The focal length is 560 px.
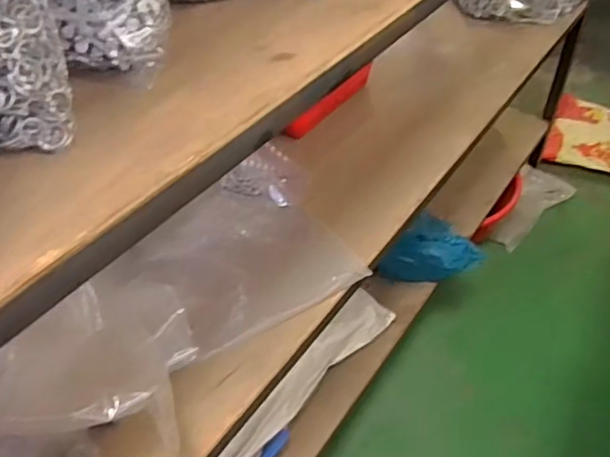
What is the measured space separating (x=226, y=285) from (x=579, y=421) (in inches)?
36.90

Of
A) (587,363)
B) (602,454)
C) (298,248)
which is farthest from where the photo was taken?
(587,363)

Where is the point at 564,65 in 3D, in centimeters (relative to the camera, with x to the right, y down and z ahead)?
(73.3, -46.0, 156.1)

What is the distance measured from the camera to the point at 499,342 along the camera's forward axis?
55.33 inches

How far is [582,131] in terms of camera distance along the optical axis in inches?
77.37

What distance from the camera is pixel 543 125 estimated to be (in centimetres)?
162.7

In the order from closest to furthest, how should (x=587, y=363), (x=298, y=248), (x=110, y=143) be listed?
(x=110, y=143) < (x=298, y=248) < (x=587, y=363)

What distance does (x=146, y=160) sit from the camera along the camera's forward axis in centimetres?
41.5

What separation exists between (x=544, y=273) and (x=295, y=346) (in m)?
1.19

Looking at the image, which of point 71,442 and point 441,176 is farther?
point 441,176

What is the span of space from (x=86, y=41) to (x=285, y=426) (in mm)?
719

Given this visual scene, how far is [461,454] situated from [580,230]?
2.776 feet

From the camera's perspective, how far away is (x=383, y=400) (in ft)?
4.23

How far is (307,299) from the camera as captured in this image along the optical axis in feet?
2.49

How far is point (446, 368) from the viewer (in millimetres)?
1355

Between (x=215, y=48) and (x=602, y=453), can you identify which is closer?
(x=215, y=48)

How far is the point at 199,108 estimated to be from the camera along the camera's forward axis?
1.500 ft

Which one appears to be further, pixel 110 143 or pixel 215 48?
pixel 215 48

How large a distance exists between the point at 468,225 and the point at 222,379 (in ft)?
2.99

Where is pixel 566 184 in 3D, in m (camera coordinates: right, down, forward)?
(0.845, -0.140, 1.782)

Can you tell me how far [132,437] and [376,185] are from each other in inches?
20.79

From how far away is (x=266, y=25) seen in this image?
22.23 inches

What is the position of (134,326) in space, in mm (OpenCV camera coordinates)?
(-189, 109, 634)
